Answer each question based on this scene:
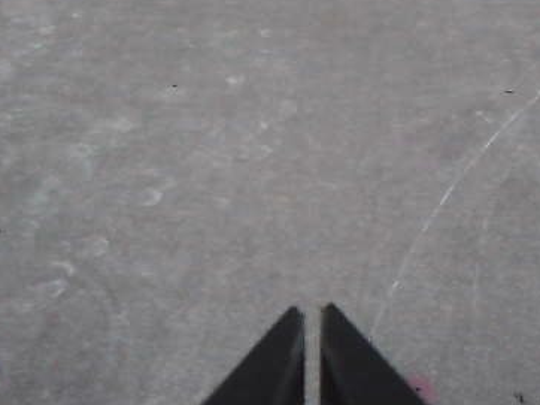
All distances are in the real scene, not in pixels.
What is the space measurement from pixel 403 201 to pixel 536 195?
7.2 centimetres

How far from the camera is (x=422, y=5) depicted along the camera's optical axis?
1.871 ft

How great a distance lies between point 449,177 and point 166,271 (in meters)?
0.163

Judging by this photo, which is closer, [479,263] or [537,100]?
[479,263]

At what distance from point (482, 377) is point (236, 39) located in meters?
0.335

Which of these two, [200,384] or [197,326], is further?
[197,326]

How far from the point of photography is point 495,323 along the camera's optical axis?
0.281m

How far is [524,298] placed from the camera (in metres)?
0.292

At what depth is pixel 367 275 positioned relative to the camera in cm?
30.4

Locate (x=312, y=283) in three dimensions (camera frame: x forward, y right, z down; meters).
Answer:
(0.301, 0.019, 0.036)

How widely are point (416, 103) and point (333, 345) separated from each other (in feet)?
1.144

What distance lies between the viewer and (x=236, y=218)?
1.107 ft

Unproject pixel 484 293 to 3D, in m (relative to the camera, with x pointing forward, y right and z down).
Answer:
(0.294, 0.094, 0.040)

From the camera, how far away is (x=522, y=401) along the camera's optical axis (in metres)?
0.250

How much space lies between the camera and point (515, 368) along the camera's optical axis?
26.2 centimetres

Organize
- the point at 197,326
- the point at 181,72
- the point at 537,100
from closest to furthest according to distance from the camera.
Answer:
the point at 197,326 → the point at 537,100 → the point at 181,72

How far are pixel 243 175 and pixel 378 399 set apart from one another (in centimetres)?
28.3

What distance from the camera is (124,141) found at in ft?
1.293

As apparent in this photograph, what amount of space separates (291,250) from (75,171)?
13.3 centimetres

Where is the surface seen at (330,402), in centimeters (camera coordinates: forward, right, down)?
(10.5, 0.9, 3.1)

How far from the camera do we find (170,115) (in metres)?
0.418

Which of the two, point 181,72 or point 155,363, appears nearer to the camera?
point 155,363

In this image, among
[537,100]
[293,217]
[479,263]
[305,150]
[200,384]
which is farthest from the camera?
[537,100]
